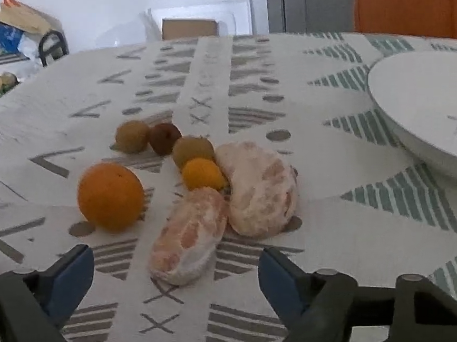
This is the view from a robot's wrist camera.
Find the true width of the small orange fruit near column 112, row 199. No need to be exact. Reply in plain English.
0.04 m, roughly.
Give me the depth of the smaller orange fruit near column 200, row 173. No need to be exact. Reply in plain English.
The depth is 0.25 m.
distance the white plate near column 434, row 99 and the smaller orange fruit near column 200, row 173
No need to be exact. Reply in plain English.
The distance is about 0.23 m.
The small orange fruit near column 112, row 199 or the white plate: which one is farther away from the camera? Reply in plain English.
Looks like the white plate.
